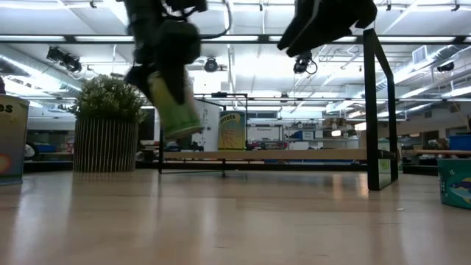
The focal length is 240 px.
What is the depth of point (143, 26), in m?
0.36
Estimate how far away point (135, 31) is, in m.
0.36
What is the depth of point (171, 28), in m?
0.30
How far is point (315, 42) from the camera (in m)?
0.31
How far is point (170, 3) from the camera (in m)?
0.39
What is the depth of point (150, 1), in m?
0.37
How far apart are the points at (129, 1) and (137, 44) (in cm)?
6.6
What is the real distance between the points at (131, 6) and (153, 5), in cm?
3.3
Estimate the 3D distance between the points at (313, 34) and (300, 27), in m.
0.09
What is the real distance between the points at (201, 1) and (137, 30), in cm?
11.3
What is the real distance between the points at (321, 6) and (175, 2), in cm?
22.7
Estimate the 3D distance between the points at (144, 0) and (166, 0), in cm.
3.6
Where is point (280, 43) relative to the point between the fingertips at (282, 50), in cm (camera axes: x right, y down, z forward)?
0.2, -2.2, 3.1
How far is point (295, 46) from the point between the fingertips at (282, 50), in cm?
4.7
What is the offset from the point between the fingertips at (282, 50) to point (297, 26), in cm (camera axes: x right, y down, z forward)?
2.8, -4.7, 2.3
